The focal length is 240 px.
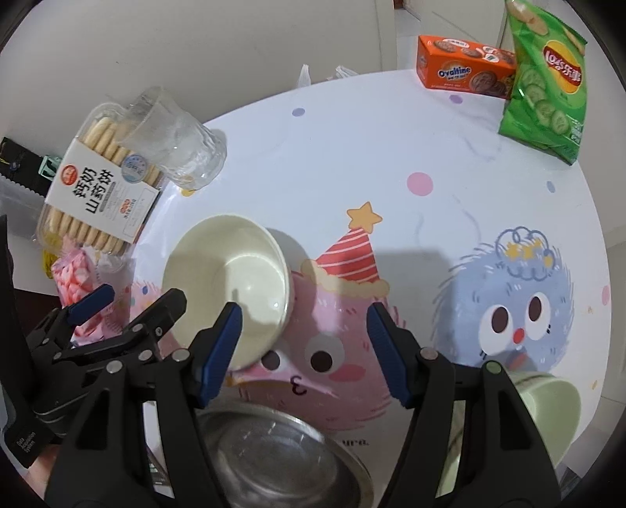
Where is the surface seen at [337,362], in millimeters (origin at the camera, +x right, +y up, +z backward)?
(28, -94, -176)

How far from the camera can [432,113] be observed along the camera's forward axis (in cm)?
20.0

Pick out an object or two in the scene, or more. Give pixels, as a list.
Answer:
- pale green bowl (556, 414)
- steel bowl (274, 457)

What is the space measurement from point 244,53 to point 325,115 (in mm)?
685

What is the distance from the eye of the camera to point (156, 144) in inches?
7.13

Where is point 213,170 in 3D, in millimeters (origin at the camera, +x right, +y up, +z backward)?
(-101, 85, -248)

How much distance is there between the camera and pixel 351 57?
674 millimetres

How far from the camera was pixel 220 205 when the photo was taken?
0.241 meters

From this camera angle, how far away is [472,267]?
162 mm

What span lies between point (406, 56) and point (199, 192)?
4.971 feet

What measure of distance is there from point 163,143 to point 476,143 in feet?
1.014

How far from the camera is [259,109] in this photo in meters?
0.261

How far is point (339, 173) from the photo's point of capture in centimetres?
21.3

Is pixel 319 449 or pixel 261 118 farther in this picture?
pixel 261 118

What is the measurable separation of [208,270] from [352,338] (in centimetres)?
13.8

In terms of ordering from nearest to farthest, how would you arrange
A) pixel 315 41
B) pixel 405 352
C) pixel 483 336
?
1. pixel 405 352
2. pixel 483 336
3. pixel 315 41

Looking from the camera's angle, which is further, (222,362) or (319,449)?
(319,449)

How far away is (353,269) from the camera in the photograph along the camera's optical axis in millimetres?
191
